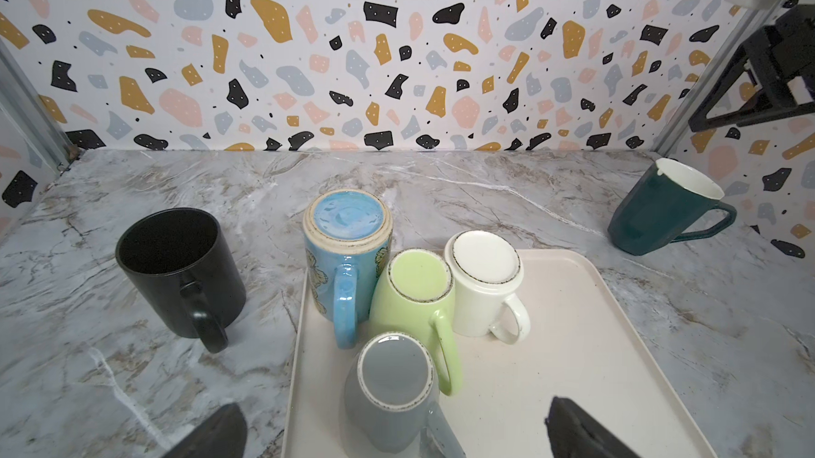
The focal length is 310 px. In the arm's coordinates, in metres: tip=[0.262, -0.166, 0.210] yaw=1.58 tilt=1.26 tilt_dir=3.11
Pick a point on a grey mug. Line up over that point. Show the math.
Grey mug: at (387, 437)
Spot straight below the gripper: below the image
Error right in the image ≈ 0.008 m
Error up in the image ≈ 0.028 m
Image right, in the arm's axes = (cos(yaw), sin(yaw)) = (cos(1.58), sin(1.58)) = (-0.009, 1.000)
Image up, in the arm's axes = (-sin(yaw), cos(yaw)) = (-1.000, -0.009)
Move = error right * image right + error up * image up = 0.008 * (-0.009, 1.000) + 0.028 * (-1.000, -0.009) = (-0.028, 0.008) m
Goal = tip + move = (0.262, -0.166) + (-0.028, 0.008) = (0.234, -0.158) m
Distance to move = sqrt((-0.028)^2 + 0.008^2) = 0.029 m
Already lined up (within 0.02 m)? 0.029 >= 0.02, so no
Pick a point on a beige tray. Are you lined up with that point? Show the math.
Beige tray: at (581, 360)
Spot straight below the gripper: below the image
Error right in the image ≈ 0.224 m
Error up in the image ≈ 0.120 m
Image right, in the arm's axes = (cos(yaw), sin(yaw)) = (cos(1.58), sin(1.58)) = (-0.009, 1.000)
Image up, in the arm's axes = (-sin(yaw), cos(yaw)) = (-1.000, -0.009)
Move = error right * image right + error up * image up = 0.224 * (-0.009, 1.000) + 0.120 * (-1.000, -0.009) = (-0.122, 0.223) m
Goal = tip + move = (0.262, -0.166) + (-0.122, 0.223) = (0.140, 0.057) m
Distance to move = sqrt((-0.122)^2 + 0.223^2) = 0.254 m
Lined up (within 0.02 m)? 0.254 >= 0.02, so no
